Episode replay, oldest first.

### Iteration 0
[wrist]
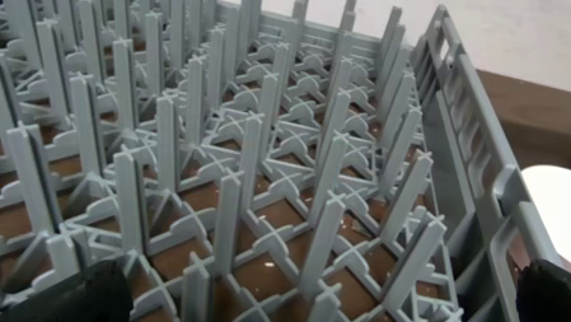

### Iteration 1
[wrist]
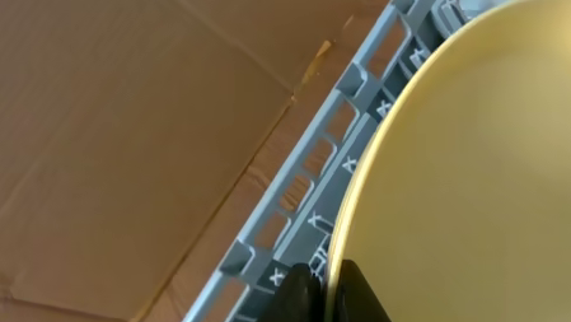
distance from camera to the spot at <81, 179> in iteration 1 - 46.8 cm
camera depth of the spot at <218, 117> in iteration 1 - 52.3 cm
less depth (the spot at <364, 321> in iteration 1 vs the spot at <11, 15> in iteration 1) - the spot at <364, 321> in iteration 1
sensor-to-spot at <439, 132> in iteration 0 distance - 35.9 cm
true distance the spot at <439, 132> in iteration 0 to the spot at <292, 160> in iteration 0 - 13.4 cm
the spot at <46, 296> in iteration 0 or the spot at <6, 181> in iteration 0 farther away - the spot at <6, 181> in iteration 0
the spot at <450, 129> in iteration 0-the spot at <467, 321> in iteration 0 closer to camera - the spot at <467, 321> in iteration 0
